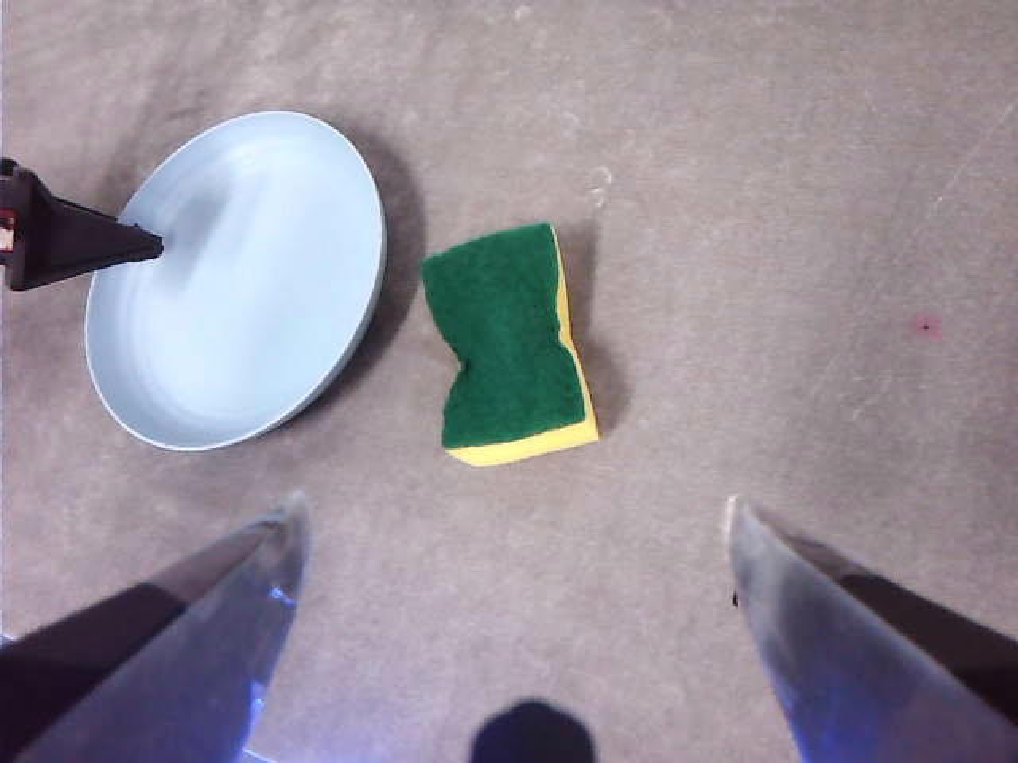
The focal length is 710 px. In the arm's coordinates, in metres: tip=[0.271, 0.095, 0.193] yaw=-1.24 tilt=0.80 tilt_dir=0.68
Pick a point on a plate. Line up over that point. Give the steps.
Plate: pixel (213, 337)
Spot straight below the gripper: (663, 595)
Gap right in the image ≈ -0.250 m
Gap up in the image ≈ 0.147 m
Image right, in the arm's axes = (cos(yaw), sin(yaw)) = (cos(-1.24), sin(-1.24)) = (0.325, -0.946)
Image up, in the arm's axes = (-sin(yaw), cos(yaw)) = (0.946, 0.325)
Move = gap right × image right + gap up × image up = -0.250 × (0.325, -0.946) + 0.147 × (0.946, 0.325) = (0.058, 0.284) m
Target = tip + move = (0.271, 0.095) + (0.058, 0.284) = (0.329, 0.379) m
Length of the move = √(0.058² + 0.284²) = 0.290 m
Lined up before the move (within 0.02 m)? 0.290 ≥ 0.02, so no
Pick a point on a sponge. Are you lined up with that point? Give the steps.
Sponge: pixel (517, 404)
Spot straight below the gripper: (663, 595)
Gap right in the image ≈ -0.052 m
Gap up in the image ≈ 0.076 m
Image right, in the arm's axes = (cos(yaw), sin(yaw)) = (cos(-1.24), sin(-1.24)) = (0.325, -0.946)
Image up, in the arm's axes = (-sin(yaw), cos(yaw)) = (0.946, 0.325)
Move = gap right × image right + gap up × image up = -0.052 × (0.325, -0.946) + 0.076 × (0.946, 0.325) = (0.055, 0.074) m
Target = tip + move = (0.271, 0.095) + (0.055, 0.074) = (0.326, 0.169) m
Length of the move = √(0.055² + 0.074²) = 0.092 m
Lined up (within 0.02 m)? 0.092 ≥ 0.02, so no
